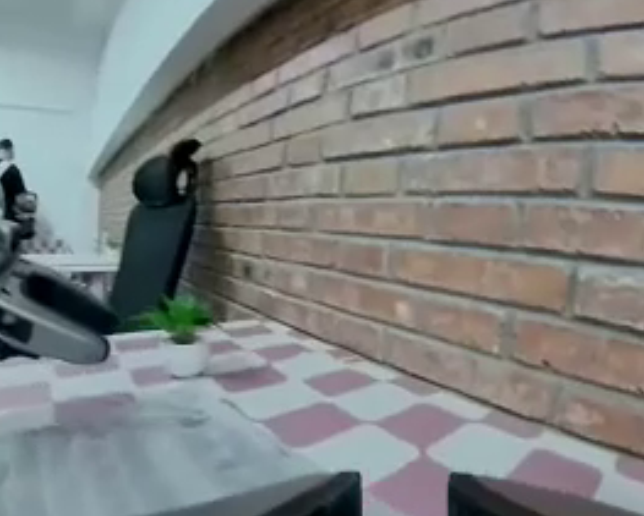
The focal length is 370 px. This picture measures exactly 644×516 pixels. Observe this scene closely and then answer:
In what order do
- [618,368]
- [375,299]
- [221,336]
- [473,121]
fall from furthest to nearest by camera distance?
1. [221,336]
2. [375,299]
3. [473,121]
4. [618,368]

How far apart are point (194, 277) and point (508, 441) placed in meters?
1.044

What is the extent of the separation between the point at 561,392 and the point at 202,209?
3.424ft

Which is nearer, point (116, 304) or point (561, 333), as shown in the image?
point (561, 333)

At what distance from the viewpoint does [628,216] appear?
25.9cm

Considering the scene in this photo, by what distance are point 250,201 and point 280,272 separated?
0.683 ft

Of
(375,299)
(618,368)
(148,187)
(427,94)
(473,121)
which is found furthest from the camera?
(148,187)

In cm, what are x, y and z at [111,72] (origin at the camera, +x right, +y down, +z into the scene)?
(-148.0, -127.6, 238.1)

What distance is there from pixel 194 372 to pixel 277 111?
21.71 inches

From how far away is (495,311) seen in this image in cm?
36.7

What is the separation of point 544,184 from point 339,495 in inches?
14.02

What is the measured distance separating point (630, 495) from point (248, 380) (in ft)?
1.384

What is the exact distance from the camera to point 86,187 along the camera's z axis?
4.005m

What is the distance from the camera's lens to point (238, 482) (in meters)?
0.248

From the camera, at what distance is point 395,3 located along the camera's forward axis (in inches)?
19.95

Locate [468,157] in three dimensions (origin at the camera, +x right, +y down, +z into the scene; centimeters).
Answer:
(16.7, -12.1, 40.2)

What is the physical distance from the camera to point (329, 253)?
2.002 ft

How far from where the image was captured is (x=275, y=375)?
1.534ft

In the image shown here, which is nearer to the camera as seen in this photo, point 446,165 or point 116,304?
point 446,165

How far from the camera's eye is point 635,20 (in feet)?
0.810

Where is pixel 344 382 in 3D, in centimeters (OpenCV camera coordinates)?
(2.4, 15.6, 44.6)

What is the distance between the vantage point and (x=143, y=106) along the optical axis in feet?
5.143

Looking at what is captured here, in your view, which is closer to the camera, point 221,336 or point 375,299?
point 375,299
